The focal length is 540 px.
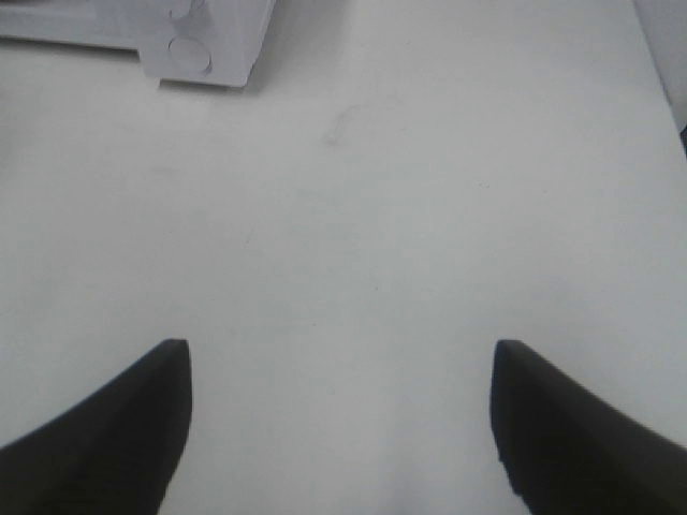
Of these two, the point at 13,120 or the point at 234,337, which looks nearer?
the point at 234,337

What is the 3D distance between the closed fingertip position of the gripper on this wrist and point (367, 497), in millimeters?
230

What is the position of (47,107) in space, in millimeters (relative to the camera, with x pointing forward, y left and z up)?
(485, 265, 116)

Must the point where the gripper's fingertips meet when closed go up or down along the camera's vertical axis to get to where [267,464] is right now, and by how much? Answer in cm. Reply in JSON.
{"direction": "down", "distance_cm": 10.6}

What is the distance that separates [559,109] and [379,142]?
179mm

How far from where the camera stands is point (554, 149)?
480 mm

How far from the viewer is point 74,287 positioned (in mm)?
387

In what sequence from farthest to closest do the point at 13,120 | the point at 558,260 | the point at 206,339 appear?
the point at 13,120
the point at 558,260
the point at 206,339

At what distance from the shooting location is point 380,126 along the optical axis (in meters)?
0.489

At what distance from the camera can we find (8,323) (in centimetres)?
37.0

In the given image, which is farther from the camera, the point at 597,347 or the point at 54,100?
the point at 54,100

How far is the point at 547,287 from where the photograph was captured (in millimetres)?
400

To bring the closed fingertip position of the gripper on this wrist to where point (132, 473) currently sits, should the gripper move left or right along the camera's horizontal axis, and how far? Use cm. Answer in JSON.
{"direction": "left", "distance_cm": 3.4}

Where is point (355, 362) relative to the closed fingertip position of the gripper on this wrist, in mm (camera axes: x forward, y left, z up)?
(241, -8, -53)

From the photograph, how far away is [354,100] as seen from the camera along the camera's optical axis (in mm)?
507

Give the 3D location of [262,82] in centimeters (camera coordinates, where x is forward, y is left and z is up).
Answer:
(51.7, 7.9, 14.9)

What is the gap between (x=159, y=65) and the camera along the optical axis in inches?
18.75

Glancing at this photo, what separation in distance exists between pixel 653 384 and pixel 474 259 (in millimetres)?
142

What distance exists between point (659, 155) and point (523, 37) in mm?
188

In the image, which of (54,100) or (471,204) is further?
(54,100)

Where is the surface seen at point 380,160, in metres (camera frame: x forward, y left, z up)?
(0.466, -0.032, 0.066)

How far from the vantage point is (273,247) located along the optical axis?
0.412 m

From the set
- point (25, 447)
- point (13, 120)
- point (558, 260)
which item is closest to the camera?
point (25, 447)

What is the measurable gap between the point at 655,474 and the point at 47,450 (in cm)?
8.0

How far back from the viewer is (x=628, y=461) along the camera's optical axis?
7.3 centimetres

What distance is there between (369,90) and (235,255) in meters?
0.217

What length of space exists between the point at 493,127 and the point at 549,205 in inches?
3.76
